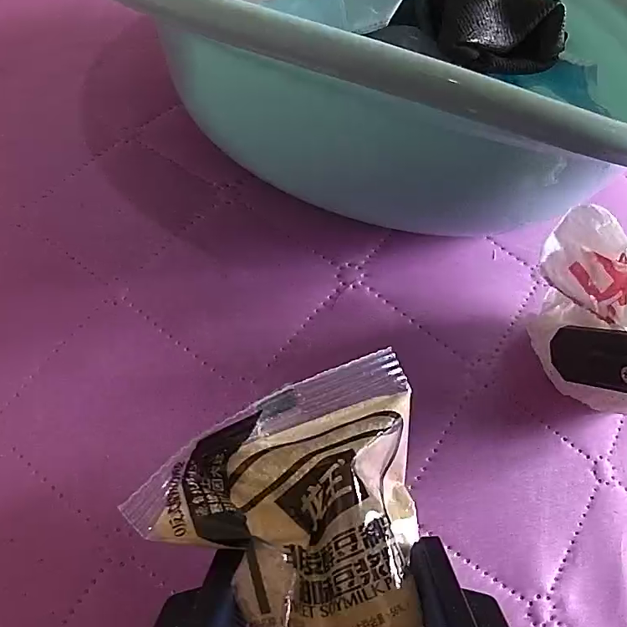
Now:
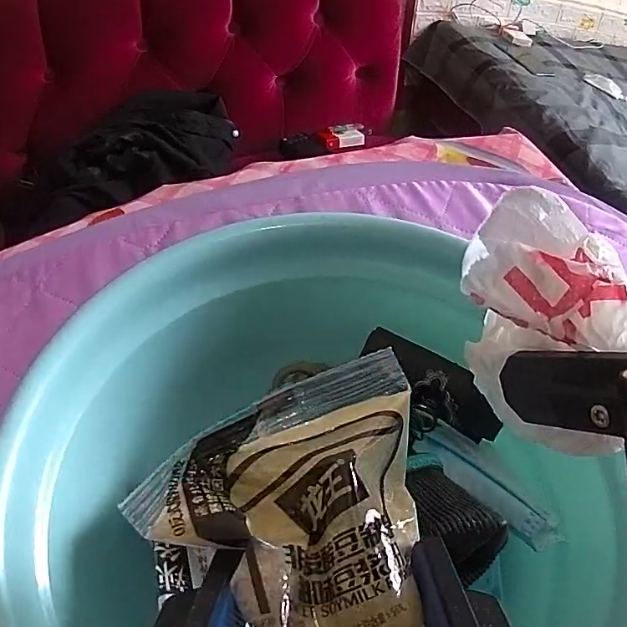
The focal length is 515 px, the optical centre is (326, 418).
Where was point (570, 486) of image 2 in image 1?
[616, 91]
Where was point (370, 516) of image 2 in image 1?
moved
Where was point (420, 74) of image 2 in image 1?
hidden
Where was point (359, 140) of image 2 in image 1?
hidden
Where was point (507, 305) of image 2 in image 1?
moved
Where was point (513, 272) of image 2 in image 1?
moved
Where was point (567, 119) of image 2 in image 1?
out of view
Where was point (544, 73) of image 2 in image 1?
out of view
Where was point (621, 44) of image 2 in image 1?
out of view
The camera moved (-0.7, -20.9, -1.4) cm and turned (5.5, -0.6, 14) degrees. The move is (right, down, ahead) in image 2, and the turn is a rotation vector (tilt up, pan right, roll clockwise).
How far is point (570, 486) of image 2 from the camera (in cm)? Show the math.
In image 1: (616, 91)
Lens distortion: too large to triangulate
Estimated depth ≈ 21.9 cm
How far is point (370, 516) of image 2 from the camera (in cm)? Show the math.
In image 1: it moved, so can't triangulate
Estimated depth ≈ 10.6 cm
